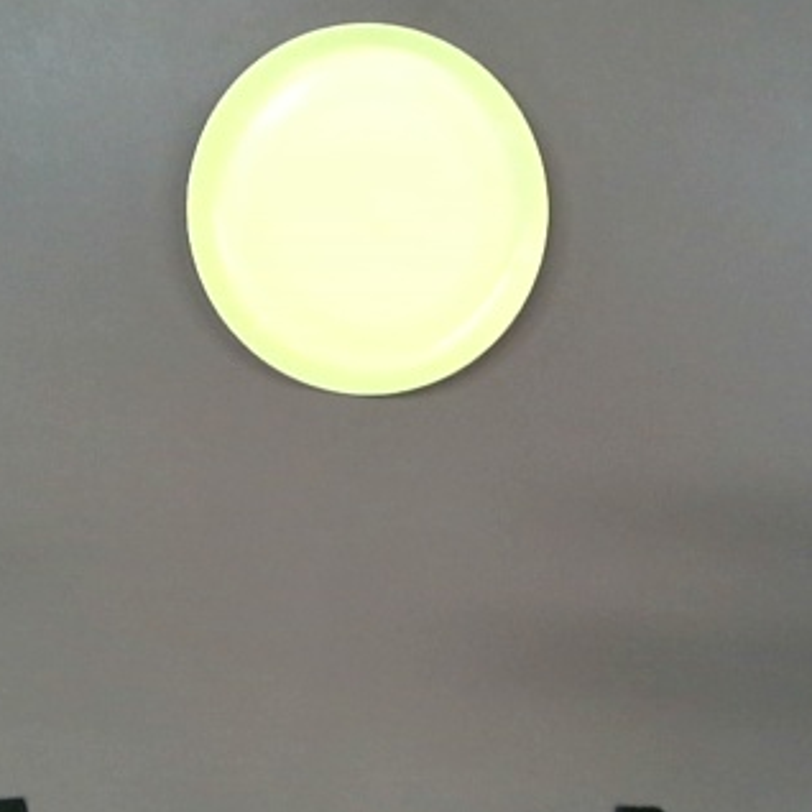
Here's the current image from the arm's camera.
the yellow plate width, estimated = 18.5 centimetres.
